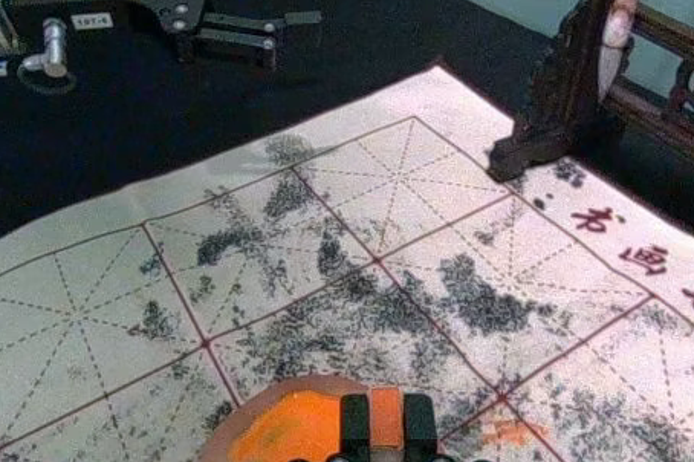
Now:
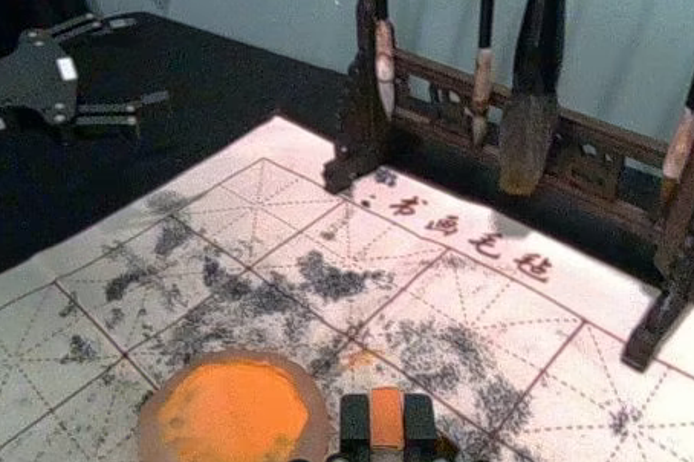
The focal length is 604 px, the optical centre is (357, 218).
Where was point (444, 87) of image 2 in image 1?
out of view
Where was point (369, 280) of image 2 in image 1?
[534, 315]
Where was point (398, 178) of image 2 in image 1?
[586, 177]
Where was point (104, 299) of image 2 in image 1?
[195, 260]
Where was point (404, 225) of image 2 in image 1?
[589, 246]
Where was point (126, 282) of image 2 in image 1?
[223, 243]
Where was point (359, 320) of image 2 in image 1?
[517, 373]
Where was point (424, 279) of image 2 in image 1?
[613, 333]
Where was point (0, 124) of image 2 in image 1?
[107, 21]
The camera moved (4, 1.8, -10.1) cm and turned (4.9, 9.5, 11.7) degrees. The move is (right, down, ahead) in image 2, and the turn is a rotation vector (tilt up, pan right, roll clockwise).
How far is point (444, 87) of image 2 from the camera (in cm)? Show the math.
Same point in image 1: out of view, so can't triangulate
Depth by eye: about 40.0 cm
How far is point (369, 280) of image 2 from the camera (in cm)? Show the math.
Same point in image 1: (534, 315)
Lens distortion: small
Corrected for the turn = (534, 315) rotated by (-4.9, -9.5, -11.7) degrees = (452, 337)
Disparity in x = 452 - 369 = 83 px
Pixels from centre = 452 - 357 = 95 px
Depth = (focal length * move right - pixels from centre * move ahead) / disparity = (604 * 4 - 95 * (-10.1)) / 83 = (2416 - (-959.5)) / 83 = 3375.5 / 83 = 40.7 cm
